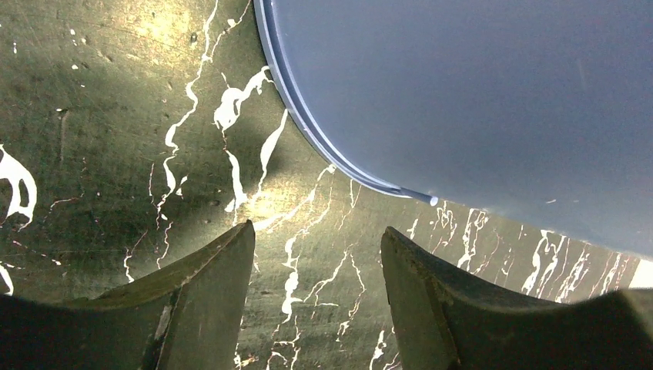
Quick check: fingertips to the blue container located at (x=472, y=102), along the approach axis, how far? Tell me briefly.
0.007 m in the pointing direction.
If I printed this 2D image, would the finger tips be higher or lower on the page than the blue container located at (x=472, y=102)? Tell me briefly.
In the 2D image, the finger tips appear lower than the blue container located at (x=472, y=102).
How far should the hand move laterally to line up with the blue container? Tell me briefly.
About 0.050 m right, I think.
